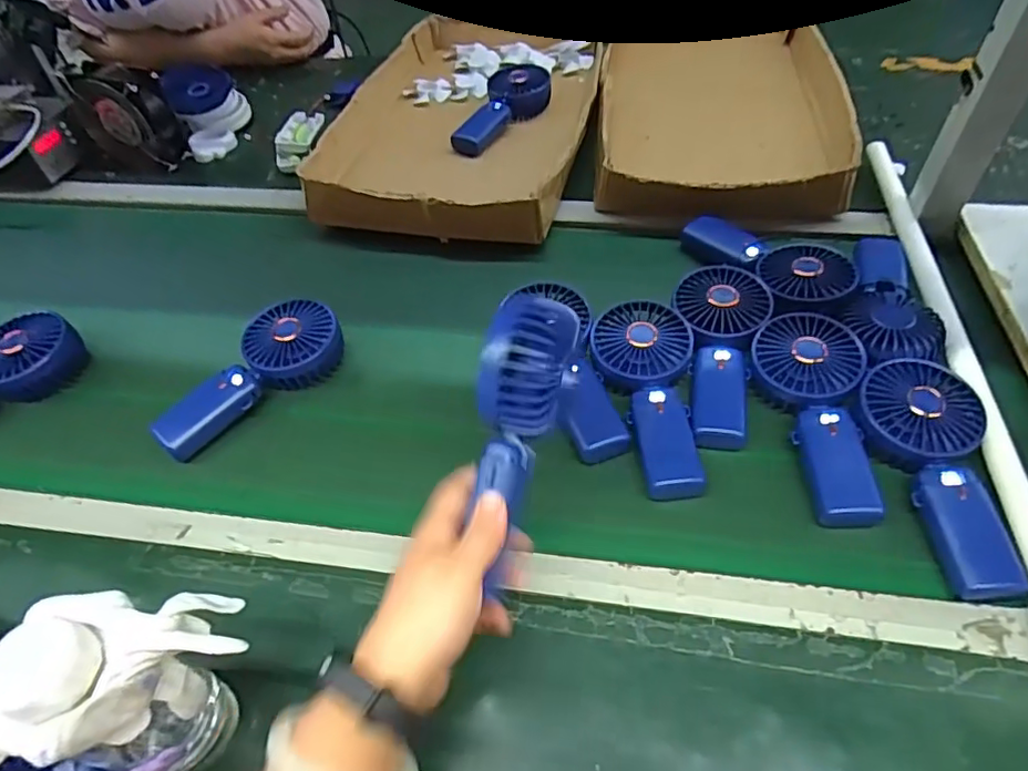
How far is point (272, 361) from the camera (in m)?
0.546
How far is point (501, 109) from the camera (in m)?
0.828
